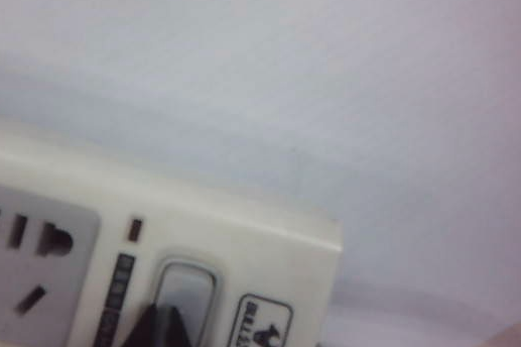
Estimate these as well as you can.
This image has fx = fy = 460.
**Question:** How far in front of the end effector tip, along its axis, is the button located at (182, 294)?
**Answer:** 8 mm

